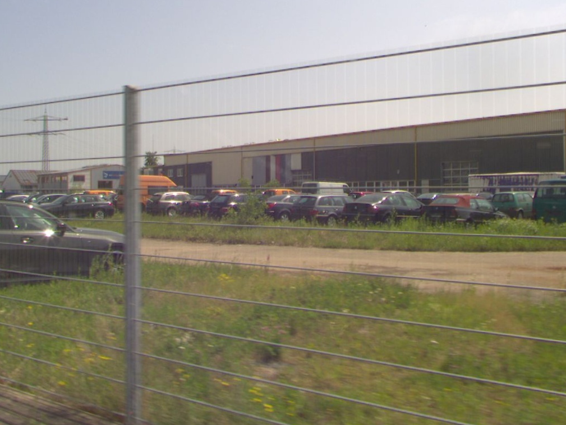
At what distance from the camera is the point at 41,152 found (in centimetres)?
381

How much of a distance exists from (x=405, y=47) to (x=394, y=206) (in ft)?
60.4

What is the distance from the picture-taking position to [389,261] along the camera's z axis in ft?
46.3

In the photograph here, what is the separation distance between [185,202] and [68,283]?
2108 centimetres

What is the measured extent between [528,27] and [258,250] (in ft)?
46.8

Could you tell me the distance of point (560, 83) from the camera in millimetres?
2227

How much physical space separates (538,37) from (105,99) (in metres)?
2.49

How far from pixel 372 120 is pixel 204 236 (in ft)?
55.6

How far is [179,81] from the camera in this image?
318cm

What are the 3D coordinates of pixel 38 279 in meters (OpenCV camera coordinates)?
(-3.80, 1.00, 8.34)

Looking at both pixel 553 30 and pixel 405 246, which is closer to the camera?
pixel 553 30

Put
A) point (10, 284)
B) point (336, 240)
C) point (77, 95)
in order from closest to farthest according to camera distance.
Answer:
point (77, 95), point (10, 284), point (336, 240)

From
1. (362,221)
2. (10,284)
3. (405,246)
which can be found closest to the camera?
(10,284)

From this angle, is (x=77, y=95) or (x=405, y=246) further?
(x=405, y=246)

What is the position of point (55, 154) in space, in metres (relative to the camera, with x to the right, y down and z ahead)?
(-1.62, -0.40, 3.79)

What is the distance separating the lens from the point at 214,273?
986 cm

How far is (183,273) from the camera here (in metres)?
9.68

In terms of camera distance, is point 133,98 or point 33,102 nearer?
point 133,98

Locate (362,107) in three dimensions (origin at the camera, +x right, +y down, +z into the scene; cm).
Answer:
(37, -48, 262)

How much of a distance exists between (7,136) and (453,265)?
11302 millimetres

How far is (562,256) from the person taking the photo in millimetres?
15200

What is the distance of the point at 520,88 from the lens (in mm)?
2277

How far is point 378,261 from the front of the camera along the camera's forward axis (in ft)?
46.6
